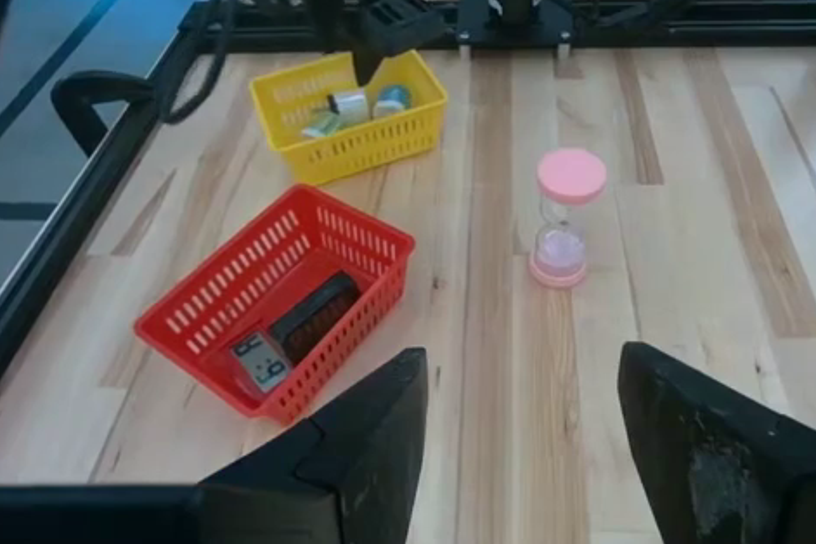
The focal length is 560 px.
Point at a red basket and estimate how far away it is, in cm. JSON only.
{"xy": [310, 239], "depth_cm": 44.0}
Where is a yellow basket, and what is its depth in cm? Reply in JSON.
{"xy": [291, 92], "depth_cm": 52.1}
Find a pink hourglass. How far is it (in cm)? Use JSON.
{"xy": [572, 170], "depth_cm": 35.6}
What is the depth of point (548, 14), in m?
0.61
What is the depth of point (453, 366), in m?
0.39
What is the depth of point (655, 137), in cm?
51.9
